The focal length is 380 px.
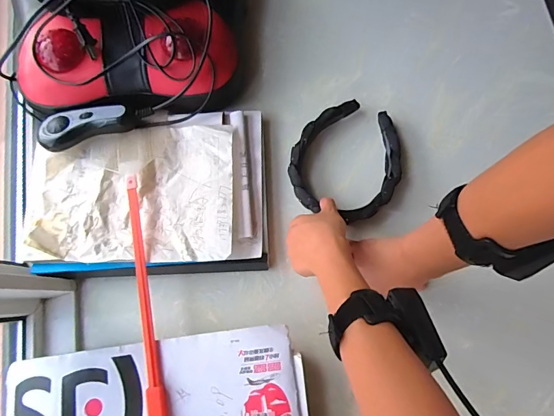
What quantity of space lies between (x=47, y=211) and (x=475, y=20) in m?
0.665

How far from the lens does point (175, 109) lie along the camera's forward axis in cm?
53.6

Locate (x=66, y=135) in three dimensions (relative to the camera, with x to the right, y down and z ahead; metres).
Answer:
(-0.269, -0.093, 0.490)

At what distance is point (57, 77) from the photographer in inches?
19.65

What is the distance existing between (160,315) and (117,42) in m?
0.365

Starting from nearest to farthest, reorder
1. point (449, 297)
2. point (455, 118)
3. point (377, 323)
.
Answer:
1. point (377, 323)
2. point (449, 297)
3. point (455, 118)

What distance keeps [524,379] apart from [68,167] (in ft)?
2.076

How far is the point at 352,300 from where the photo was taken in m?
0.313

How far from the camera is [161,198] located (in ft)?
1.646

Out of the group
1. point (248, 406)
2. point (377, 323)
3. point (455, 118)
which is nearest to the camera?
point (377, 323)

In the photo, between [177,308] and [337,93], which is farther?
[337,93]

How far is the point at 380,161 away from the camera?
532mm

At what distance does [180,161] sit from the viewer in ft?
1.673

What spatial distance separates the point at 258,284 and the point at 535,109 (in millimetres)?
452

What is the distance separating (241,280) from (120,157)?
0.227 meters

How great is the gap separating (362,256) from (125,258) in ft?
0.940

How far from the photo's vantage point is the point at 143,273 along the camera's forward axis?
46.9 centimetres

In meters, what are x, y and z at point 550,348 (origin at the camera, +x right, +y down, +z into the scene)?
(0.332, 0.170, 0.466)

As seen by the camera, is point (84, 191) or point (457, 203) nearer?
point (457, 203)

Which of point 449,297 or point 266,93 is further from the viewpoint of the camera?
point 266,93

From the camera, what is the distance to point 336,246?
0.372m

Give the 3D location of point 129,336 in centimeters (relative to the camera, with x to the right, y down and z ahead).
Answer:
(-20.2, 17.6, 52.6)

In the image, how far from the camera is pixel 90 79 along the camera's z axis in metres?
0.488
